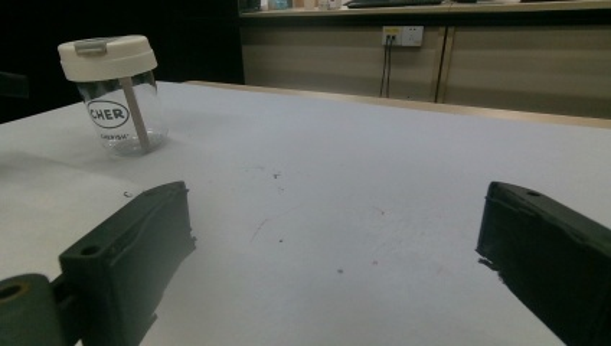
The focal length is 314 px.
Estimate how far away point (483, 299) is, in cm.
16.3
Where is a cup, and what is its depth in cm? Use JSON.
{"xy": [114, 93], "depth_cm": 29.7}
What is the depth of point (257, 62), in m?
1.702
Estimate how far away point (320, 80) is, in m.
1.615
